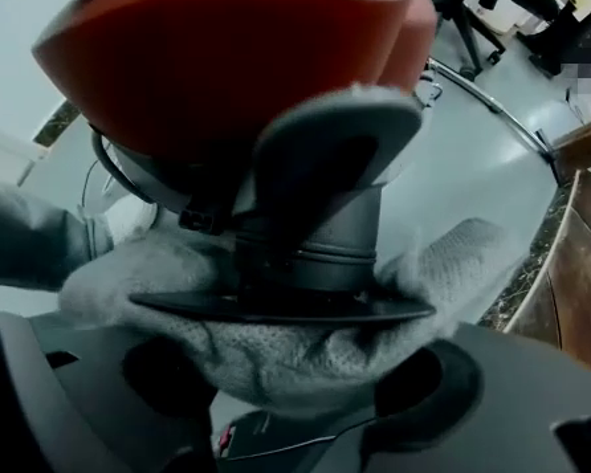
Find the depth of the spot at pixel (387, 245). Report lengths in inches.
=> Somewhere near 18.3 in.
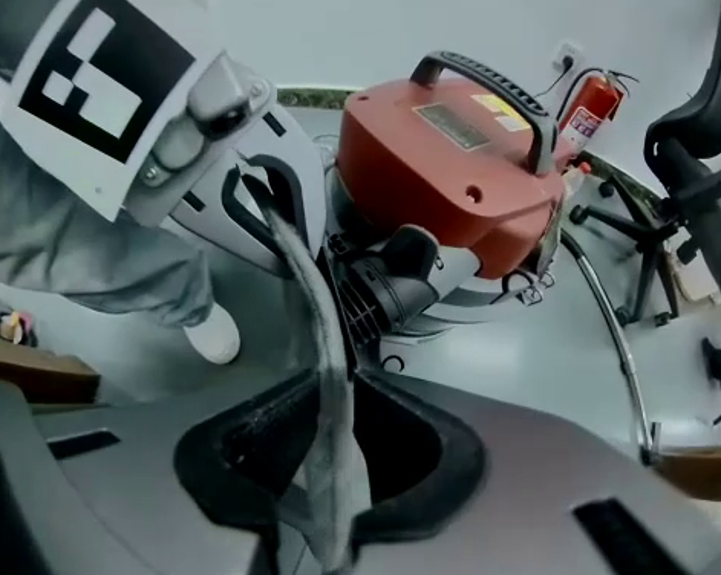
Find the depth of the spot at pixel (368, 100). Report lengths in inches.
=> Somewhere near 6.1 in.
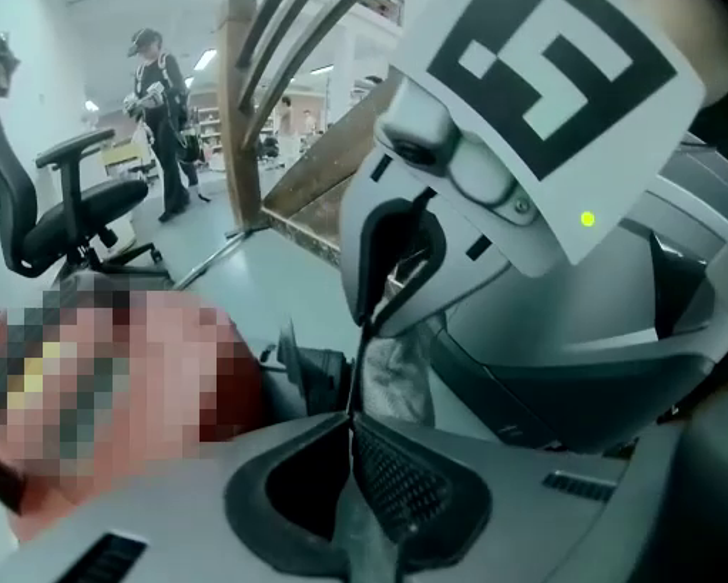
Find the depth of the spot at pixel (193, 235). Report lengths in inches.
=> Somewhere near 44.3 in.
